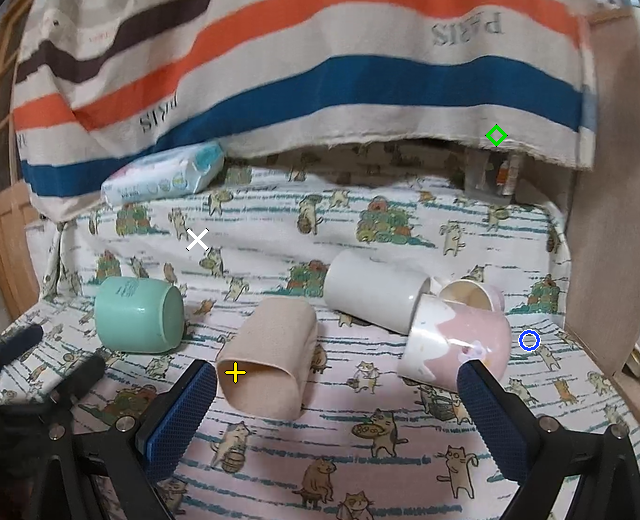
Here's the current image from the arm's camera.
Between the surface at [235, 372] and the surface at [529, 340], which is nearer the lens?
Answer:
The surface at [235, 372]
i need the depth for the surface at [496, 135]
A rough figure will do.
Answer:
Approximately 27 centimeters
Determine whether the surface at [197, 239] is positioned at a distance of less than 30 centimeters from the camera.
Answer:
No
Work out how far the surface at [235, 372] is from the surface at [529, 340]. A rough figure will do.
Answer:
Approximately 37 centimeters
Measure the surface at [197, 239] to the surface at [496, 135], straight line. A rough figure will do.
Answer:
Approximately 43 centimeters
